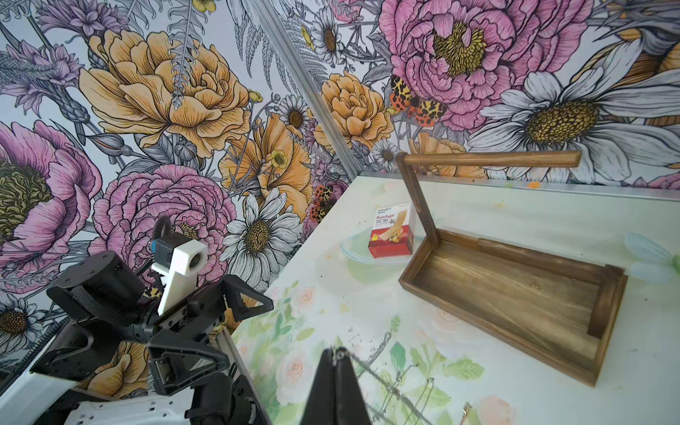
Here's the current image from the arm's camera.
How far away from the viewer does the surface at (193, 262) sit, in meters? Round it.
0.28 m
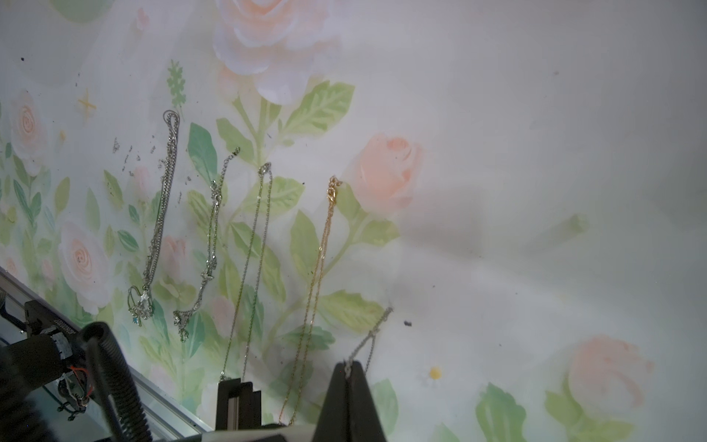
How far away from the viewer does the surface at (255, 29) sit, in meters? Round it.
0.18 m
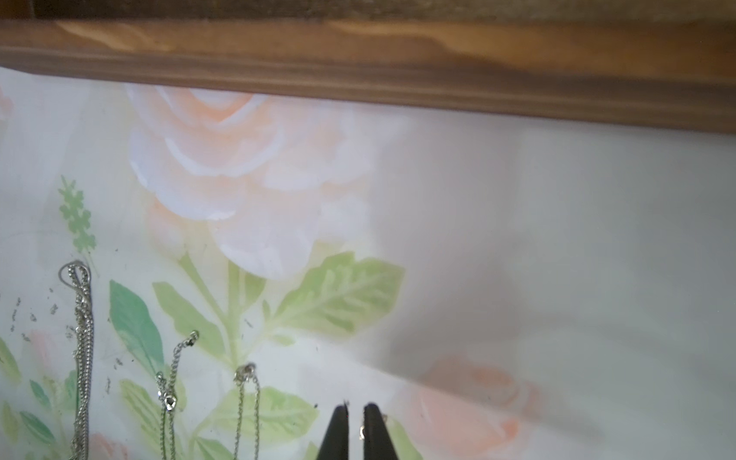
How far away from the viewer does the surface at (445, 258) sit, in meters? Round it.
0.10 m
